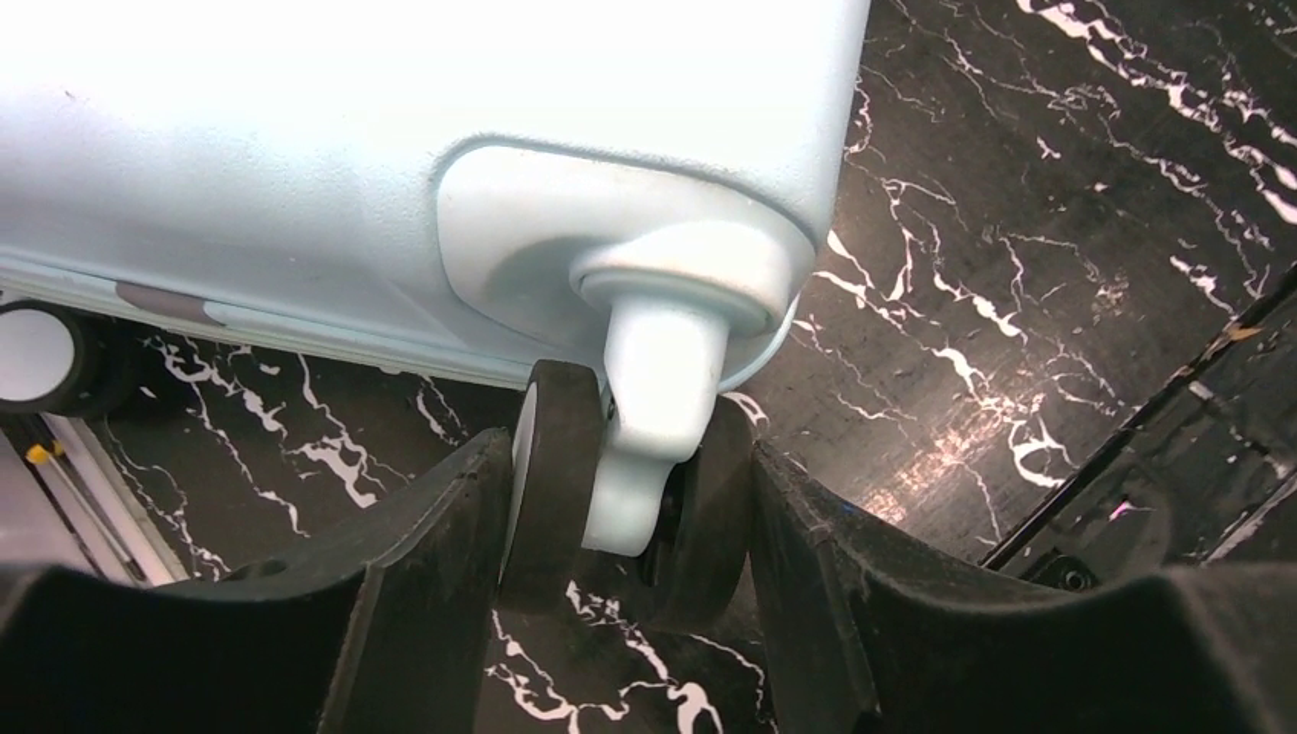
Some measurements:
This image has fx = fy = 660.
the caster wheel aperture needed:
1.4 cm
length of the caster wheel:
4.9 cm
